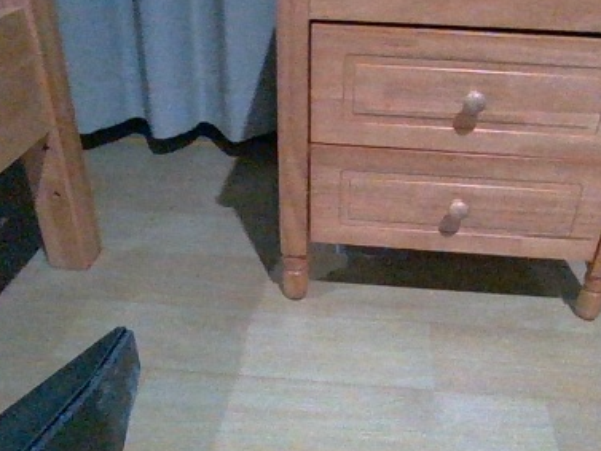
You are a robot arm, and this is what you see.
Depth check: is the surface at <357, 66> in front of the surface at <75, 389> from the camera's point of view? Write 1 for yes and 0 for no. 0
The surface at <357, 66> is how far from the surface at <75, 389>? About 64.3 cm.
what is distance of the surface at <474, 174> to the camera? About 73.1 cm.
